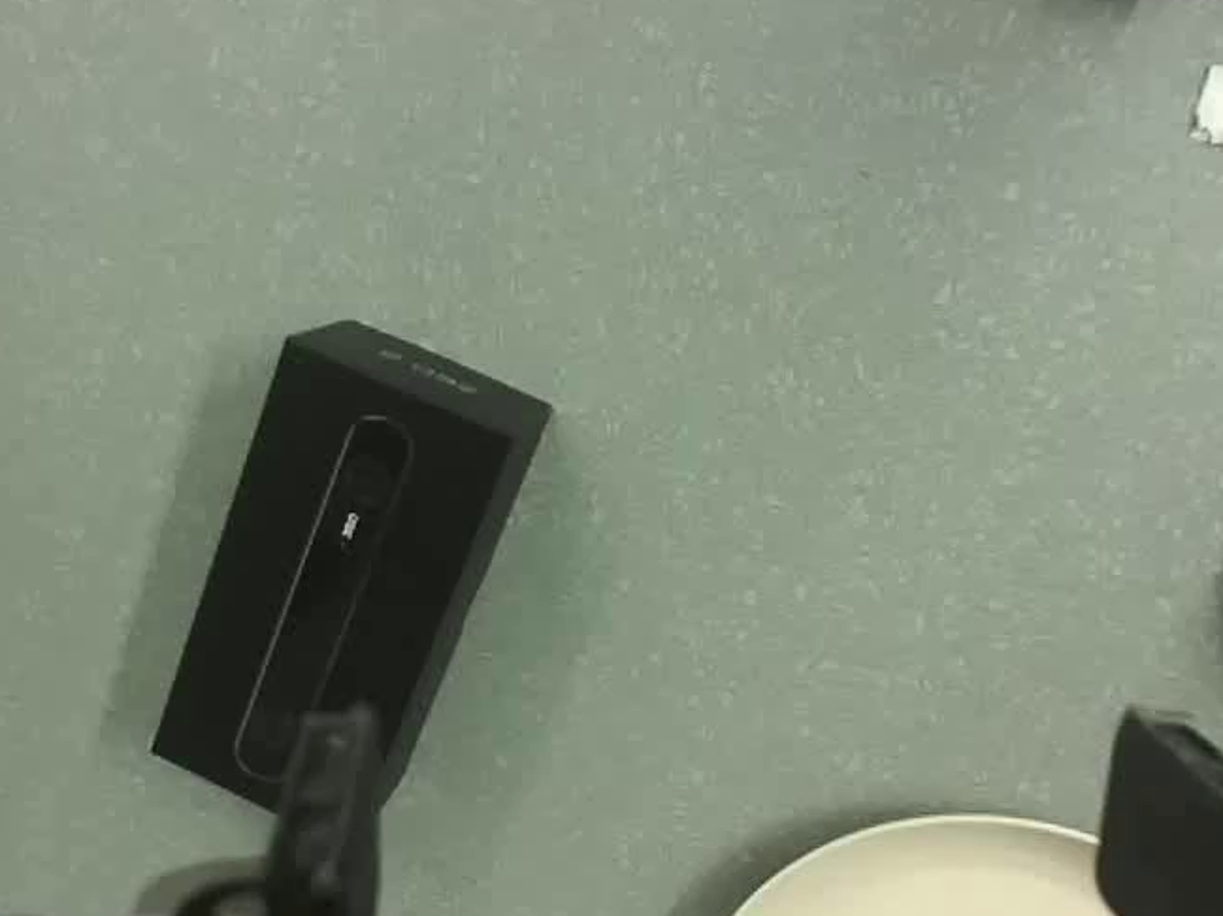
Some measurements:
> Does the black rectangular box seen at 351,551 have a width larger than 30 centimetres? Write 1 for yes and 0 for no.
0
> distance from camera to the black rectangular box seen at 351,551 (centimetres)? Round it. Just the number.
57
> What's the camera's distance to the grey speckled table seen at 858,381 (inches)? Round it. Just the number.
23
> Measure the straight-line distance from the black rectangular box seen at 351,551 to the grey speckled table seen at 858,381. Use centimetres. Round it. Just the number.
22
